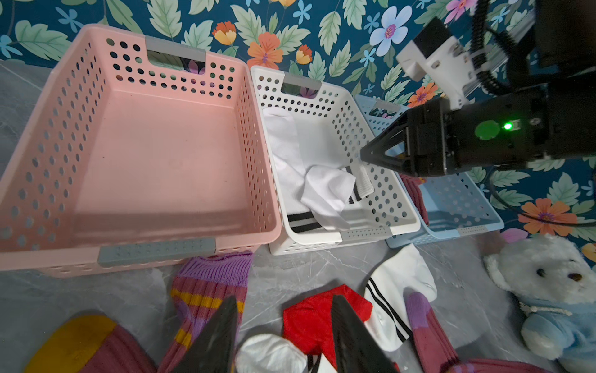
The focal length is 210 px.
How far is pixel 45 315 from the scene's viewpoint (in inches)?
7.09

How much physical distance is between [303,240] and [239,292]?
3.81 inches

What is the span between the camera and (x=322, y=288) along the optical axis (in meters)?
0.281

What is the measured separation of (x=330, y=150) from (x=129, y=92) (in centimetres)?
36.2

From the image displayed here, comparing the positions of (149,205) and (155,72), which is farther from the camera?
(155,72)

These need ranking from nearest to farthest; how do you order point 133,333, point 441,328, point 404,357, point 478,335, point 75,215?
point 133,333 → point 75,215 → point 404,357 → point 441,328 → point 478,335

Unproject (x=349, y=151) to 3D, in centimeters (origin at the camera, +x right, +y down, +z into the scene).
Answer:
(12.3, -6.8, 42.1)

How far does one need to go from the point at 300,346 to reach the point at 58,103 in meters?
0.345

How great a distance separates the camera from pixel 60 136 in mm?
209

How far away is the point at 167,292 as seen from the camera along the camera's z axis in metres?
0.219

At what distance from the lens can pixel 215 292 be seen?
0.749ft

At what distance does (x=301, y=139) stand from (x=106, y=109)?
31.1cm

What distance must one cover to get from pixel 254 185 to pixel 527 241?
0.535 meters

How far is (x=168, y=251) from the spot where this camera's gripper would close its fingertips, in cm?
11.7

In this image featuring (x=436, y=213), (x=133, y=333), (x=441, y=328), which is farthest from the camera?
(x=436, y=213)

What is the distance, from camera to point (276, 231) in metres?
0.205

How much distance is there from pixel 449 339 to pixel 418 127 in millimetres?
313

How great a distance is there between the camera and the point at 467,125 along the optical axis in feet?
0.600

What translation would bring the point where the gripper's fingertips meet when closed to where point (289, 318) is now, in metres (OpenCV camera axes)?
(0.001, 0.090, 0.143)

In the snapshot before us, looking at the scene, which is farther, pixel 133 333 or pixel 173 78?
pixel 173 78

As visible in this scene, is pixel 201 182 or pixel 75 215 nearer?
pixel 75 215

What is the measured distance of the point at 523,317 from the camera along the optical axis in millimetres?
395

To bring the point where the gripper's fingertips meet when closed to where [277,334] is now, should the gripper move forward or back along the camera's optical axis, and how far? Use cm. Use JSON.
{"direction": "forward", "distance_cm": 13.8}

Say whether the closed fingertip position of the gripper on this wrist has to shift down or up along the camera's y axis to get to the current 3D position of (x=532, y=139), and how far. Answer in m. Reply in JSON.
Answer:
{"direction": "up", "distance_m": 0.084}

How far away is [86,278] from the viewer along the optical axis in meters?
0.202

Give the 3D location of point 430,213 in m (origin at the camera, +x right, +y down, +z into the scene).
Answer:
(0.312, 0.053, 0.455)

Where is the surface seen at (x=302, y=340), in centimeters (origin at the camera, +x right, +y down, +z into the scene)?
(1.6, 15.9, 23.1)
